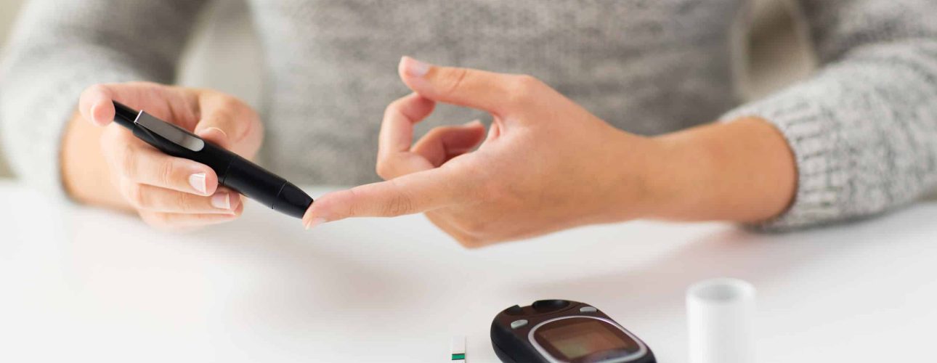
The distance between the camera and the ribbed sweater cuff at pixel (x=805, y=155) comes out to 0.585m.
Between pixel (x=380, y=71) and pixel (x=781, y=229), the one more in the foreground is pixel (x=781, y=229).
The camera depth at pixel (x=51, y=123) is 0.662m.
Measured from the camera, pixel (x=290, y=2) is 0.711m away.
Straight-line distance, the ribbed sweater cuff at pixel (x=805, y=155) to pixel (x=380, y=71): 0.277m.
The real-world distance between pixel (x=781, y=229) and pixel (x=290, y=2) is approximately 0.333m.
